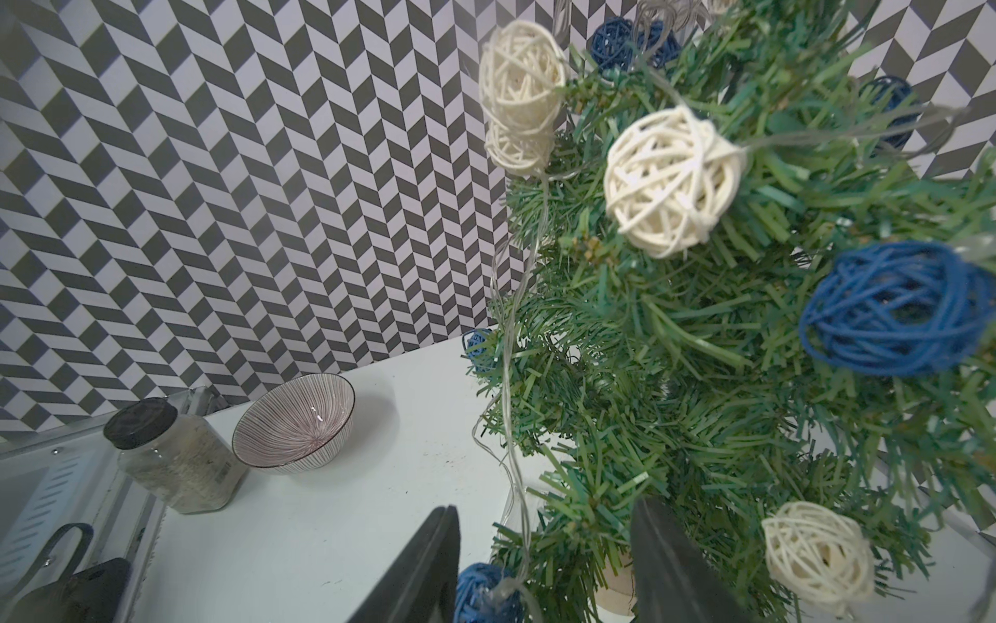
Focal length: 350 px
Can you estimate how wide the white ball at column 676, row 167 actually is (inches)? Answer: I'd say 1.2 inches.
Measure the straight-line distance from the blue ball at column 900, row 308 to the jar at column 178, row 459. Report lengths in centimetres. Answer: Straight line: 46.0 centimetres.
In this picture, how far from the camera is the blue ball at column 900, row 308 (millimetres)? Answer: Close to 86 millimetres.
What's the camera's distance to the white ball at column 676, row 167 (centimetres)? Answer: I'd say 7.7 centimetres.
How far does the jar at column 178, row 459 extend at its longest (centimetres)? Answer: 12.2 centimetres, roughly.
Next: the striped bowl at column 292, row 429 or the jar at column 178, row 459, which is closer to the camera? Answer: That's the jar.
